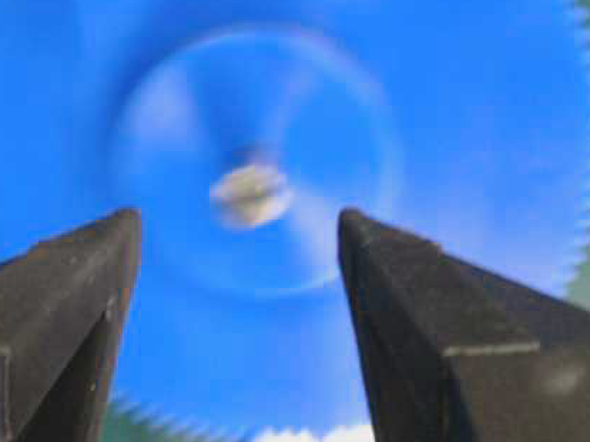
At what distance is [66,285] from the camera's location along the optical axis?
0.385 ft

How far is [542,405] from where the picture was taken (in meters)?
0.09

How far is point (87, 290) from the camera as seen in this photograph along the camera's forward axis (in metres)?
0.13

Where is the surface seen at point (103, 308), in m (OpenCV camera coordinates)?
(-0.030, 0.014, 0.141)

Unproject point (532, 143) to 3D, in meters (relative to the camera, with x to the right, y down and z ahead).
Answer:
(0.052, -0.017, 0.201)

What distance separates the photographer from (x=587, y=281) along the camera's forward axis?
0.26 metres

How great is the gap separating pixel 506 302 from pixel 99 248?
0.06 metres

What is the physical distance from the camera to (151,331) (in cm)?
21.4

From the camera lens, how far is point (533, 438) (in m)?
0.09

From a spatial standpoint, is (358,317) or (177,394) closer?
(358,317)

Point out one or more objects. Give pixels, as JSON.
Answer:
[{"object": "shaft", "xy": [250, 191]}, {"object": "blurred gear", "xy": [394, 26]}]

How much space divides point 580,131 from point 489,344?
114 millimetres

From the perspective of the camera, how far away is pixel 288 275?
0.21 metres

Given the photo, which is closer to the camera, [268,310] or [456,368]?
[456,368]

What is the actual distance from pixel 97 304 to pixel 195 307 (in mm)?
77

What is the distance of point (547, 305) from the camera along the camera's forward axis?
0.367 feet

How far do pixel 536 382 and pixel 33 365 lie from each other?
56 millimetres
